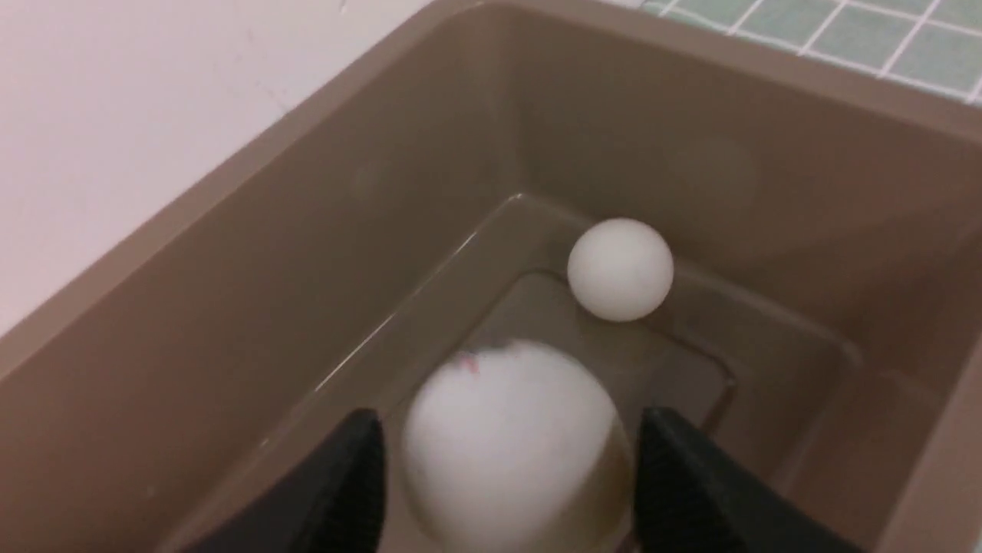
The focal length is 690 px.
What's the z-distance of the plain ball seen at [622, 266] from the camera?

28.3 cm

Exceeds 2 cm in width: the plain ball seen at [622, 266]? Return a boolean.

true

